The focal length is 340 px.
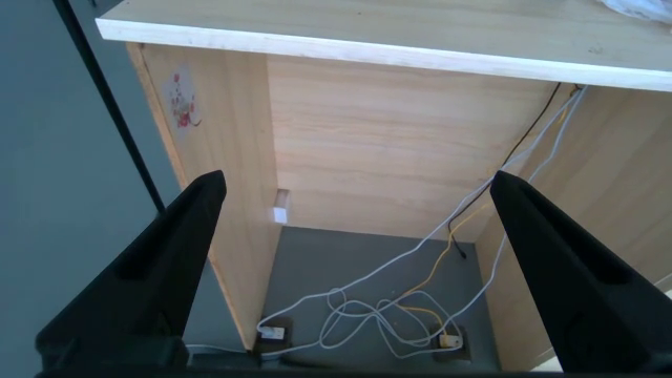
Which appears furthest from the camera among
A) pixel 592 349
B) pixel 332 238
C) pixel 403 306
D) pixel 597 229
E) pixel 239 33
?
pixel 332 238

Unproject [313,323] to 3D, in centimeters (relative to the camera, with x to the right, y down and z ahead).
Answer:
(-7.3, 41.7, 115.6)

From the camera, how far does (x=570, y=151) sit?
34.57 inches

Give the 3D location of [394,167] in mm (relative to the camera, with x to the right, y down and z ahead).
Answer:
(185, -92, 1119)

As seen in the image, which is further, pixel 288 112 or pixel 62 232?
pixel 62 232

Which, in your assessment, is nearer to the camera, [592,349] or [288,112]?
[592,349]

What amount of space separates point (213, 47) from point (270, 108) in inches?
27.68

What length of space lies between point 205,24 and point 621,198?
32.75 inches

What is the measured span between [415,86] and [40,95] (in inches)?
53.53

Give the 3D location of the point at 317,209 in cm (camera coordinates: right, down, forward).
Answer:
(-6.7, 4.8, 129.9)

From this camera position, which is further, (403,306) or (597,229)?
(403,306)

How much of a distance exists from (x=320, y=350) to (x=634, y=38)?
1.05 meters

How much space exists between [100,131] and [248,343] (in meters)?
0.94

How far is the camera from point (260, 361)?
107.4 cm

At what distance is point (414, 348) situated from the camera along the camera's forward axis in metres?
1.13

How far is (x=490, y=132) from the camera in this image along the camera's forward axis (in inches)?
39.14

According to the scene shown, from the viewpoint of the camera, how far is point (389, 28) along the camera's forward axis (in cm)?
31.0

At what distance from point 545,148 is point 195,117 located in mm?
903

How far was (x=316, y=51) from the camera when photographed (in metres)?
0.28

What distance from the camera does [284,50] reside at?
285mm

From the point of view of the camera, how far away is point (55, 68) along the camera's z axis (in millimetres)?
1285

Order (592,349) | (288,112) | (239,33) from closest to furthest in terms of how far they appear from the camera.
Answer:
(592,349), (239,33), (288,112)

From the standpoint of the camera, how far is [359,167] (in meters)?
1.13
